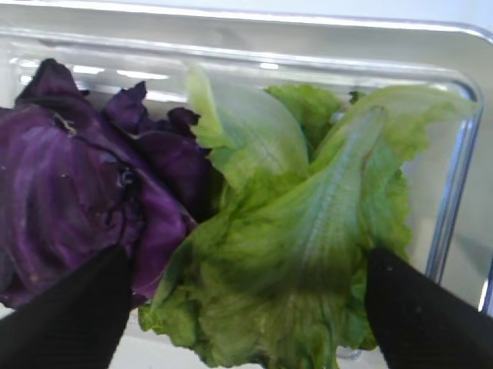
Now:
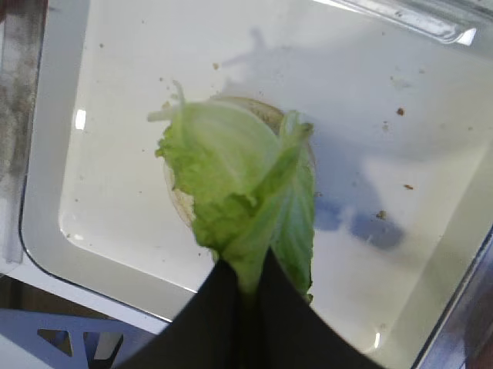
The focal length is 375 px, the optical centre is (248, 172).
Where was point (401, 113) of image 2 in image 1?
out of view
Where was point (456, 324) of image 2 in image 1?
out of view
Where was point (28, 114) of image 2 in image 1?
out of view
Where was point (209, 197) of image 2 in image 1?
moved
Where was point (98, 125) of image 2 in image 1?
out of view
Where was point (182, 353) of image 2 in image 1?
on the gripper
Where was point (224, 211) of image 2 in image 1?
moved
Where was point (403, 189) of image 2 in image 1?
out of view
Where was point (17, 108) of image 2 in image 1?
out of view
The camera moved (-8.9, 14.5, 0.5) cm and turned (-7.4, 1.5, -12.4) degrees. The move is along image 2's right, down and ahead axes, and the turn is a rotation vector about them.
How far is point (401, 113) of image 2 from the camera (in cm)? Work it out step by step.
Same point in image 1: out of view, so can't triangulate
Depth by eye ≈ 20.2 cm
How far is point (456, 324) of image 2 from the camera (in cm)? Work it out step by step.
Same point in image 1: out of view, so can't triangulate
Depth by eye ≈ 20.6 cm
